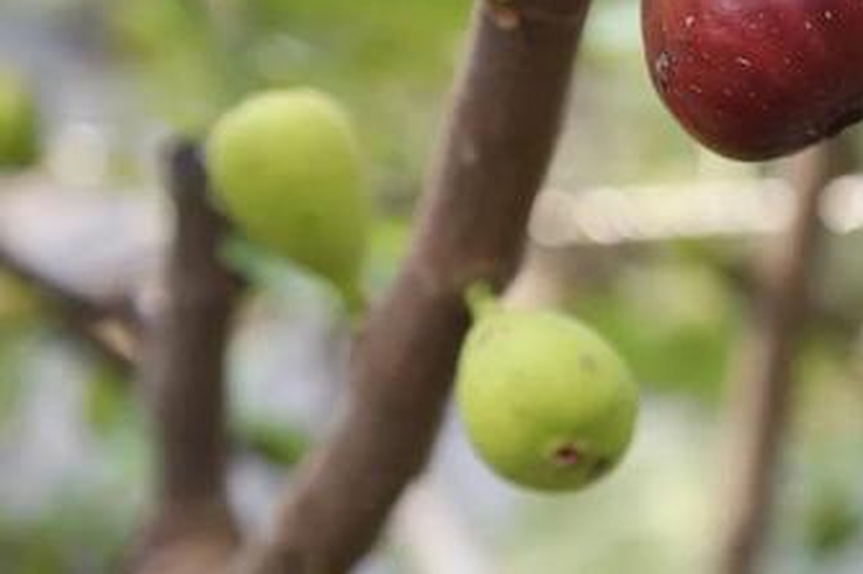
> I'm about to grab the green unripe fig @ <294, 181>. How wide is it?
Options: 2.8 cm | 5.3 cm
2.8 cm
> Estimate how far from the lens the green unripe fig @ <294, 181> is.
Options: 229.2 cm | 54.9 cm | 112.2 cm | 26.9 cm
54.9 cm
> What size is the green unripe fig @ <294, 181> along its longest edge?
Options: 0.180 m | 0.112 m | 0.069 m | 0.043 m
0.043 m
